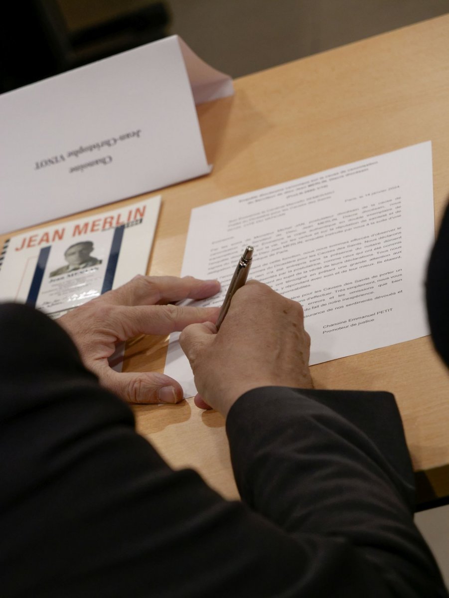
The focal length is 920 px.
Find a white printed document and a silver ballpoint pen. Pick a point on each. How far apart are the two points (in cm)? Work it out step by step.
White printed document: pixel (328, 251), depth ≈ 76.0 cm
Silver ballpoint pen: pixel (236, 282), depth ≈ 69.7 cm
Offset across the image ≈ 8.1 cm
Depth offset = 76.0 − 69.7 = 6.3 cm
Distance = √(offset across the image² + depth offset²) = √(8.1² + 6.3²) = 10.3 cm
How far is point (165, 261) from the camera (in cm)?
84.6
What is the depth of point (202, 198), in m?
0.903
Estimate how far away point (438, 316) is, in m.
0.507
